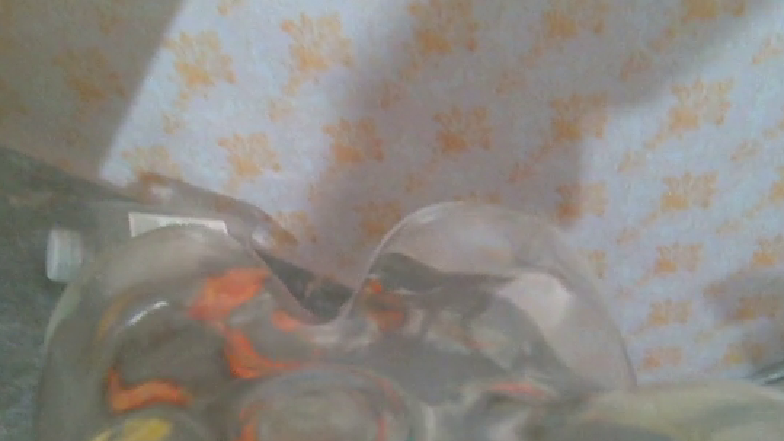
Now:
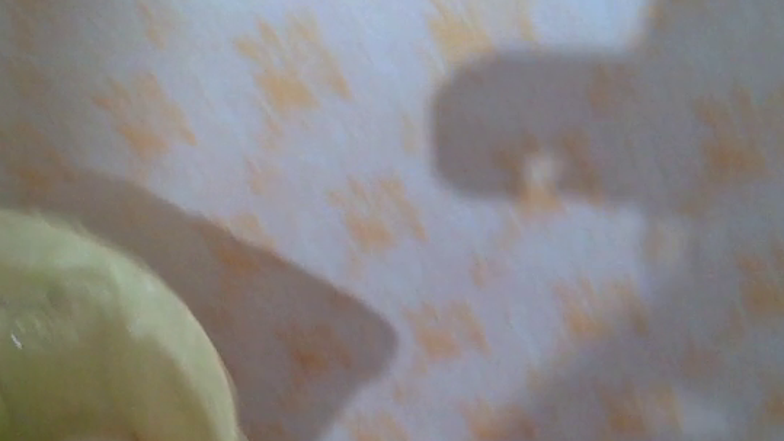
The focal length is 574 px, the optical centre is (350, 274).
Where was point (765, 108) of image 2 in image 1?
out of view
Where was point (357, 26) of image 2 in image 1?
out of view
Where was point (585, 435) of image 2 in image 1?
[395, 61]
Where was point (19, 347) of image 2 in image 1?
out of view
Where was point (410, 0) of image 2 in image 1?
out of view
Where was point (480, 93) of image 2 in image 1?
out of view
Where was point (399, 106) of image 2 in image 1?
out of view
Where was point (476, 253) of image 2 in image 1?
out of view
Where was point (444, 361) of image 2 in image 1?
out of view
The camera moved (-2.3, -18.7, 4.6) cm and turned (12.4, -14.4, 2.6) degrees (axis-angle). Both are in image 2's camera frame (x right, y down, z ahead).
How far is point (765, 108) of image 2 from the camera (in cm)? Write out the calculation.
In image 1: out of view, so can't triangulate
Depth ~ 25.4 cm
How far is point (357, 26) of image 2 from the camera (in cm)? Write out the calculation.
In image 1: out of view, so can't triangulate
Depth ~ 26.8 cm
